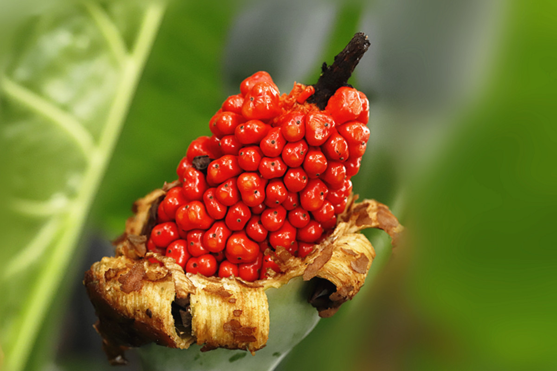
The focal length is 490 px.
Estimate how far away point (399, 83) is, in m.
0.134
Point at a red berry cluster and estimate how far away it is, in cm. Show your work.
Location: (262, 180)
Edges: (175, 258), (357, 91)
Span in pixels = sqrt((357 - 175)^2 + (258 - 91)^2) = 247 px
Physical span ≈ 6.5 cm
Distance from the camera = focal length * physical span / span in pixels = 490 * 6.5 / 247 = 12.9 cm
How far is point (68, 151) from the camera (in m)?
0.146
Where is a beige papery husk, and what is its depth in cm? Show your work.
Location: (217, 300)
Edges: (94, 307), (395, 242)
Span in pixels = sqrt((395 - 94)^2 + (307 - 242)^2) = 308 px
Physical span ≈ 7.7 cm
Distance from the camera = focal length * physical span / span in pixels = 490 * 7.7 / 308 = 12.2 cm
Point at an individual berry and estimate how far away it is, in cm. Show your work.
Location: (261, 102)
Edges: (246, 118), (275, 86)
Span in pixels = sqrt((275 - 246)^2 + (118 - 86)^2) = 43 px
Physical span ≈ 1.1 cm
Distance from the camera = focal length * physical span / span in pixels = 490 * 1.1 / 43 = 12.5 cm
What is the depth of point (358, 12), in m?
0.136
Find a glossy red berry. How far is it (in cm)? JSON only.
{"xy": [241, 248], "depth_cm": 12.7}
